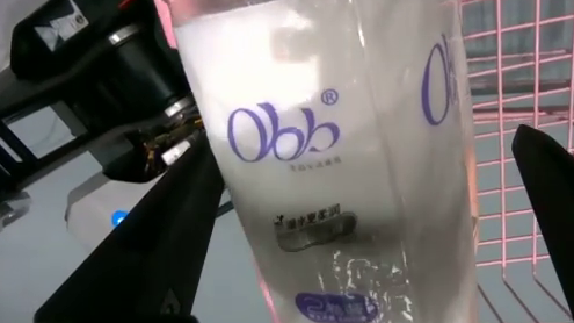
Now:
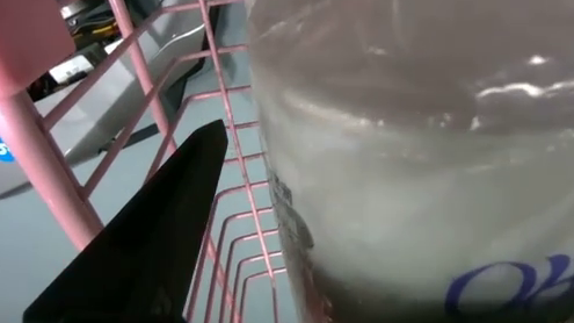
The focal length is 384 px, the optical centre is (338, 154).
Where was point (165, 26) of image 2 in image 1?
hidden
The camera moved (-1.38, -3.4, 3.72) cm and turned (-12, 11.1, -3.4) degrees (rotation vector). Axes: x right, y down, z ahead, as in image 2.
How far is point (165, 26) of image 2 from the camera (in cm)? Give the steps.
Same point in image 1: hidden, so can't triangulate
Depth ≈ 58.5 cm
